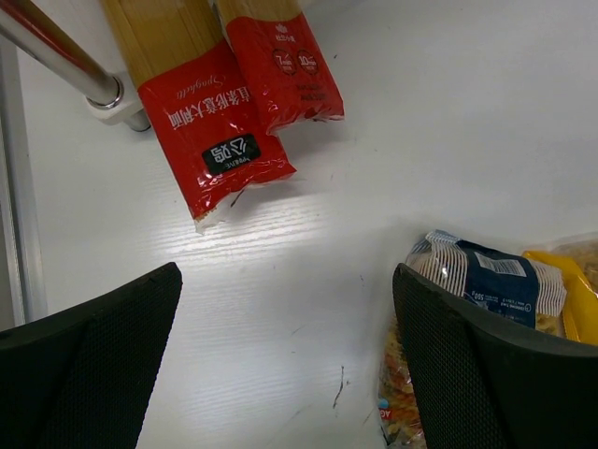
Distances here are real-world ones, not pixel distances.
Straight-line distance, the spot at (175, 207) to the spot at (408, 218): twenty-three centimetres.
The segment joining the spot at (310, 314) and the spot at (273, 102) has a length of twenty centimetres.
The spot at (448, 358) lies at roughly nine centimetres from the camera.
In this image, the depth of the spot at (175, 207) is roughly thirty-six centimetres.
